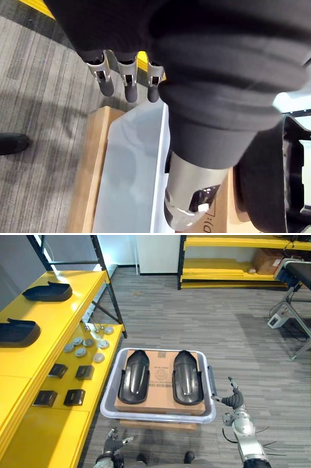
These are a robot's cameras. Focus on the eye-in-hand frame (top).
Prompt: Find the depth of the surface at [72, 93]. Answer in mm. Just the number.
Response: 550

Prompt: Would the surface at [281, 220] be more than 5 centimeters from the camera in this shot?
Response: Yes.

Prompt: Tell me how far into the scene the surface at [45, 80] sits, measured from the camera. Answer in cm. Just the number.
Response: 50.9

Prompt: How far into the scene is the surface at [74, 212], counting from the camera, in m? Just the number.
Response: 0.506

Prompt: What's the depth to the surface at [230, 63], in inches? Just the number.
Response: 2.0

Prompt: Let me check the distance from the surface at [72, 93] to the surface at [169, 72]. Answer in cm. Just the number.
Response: 57.5

